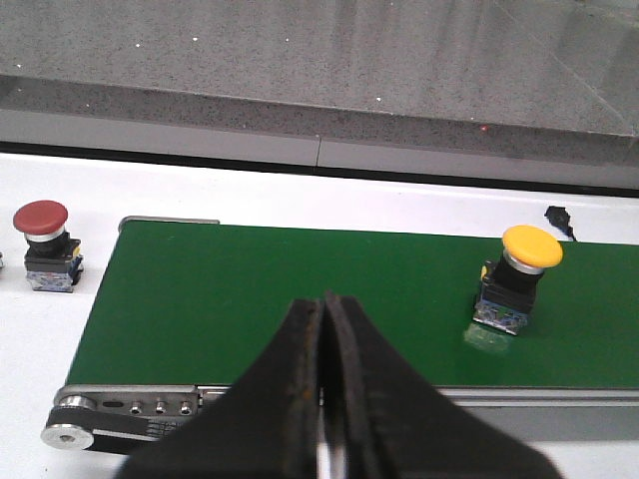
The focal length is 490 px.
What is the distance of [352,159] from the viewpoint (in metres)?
0.609

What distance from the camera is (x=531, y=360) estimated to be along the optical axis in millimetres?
346

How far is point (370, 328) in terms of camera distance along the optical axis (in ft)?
0.308

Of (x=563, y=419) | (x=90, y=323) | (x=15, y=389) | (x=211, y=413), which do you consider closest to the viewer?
(x=211, y=413)

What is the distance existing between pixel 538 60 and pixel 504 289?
0.551m

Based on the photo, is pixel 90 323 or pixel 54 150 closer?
pixel 90 323

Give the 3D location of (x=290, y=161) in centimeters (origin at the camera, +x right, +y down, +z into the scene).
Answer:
(-3.8, -7.2, 61.0)

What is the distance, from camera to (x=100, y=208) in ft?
1.695

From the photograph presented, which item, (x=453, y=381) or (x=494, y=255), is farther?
(x=494, y=255)

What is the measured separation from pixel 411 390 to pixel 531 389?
303 millimetres

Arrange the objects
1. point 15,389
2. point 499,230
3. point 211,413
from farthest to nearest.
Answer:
point 499,230, point 15,389, point 211,413

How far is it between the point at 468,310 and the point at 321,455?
0.537 ft

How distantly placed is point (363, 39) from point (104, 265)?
1.629 feet

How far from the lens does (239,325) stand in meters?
0.337

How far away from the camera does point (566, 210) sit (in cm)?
62.9

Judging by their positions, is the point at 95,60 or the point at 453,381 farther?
the point at 95,60

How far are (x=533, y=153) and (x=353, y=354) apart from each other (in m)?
0.588

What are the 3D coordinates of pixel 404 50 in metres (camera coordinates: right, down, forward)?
(0.124, -0.248, 0.724)

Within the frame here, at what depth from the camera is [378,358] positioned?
0.082 metres

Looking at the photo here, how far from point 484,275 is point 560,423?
5.37 inches

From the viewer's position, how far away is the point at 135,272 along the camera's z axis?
362 millimetres

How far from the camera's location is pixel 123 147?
0.583 meters

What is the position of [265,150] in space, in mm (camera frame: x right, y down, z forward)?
(-67, -84, 596)
